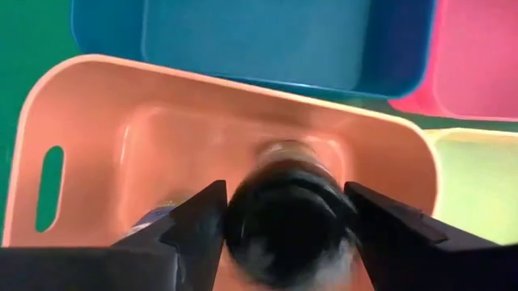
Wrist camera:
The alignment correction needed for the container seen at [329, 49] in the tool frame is 4.2 centimeters right and 5.5 centimeters up.
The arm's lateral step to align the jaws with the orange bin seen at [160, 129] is 8.7 centimeters left.
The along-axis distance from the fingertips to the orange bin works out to 9.5 centimeters.
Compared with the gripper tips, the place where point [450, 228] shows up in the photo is lower.
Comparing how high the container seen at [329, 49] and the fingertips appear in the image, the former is higher.
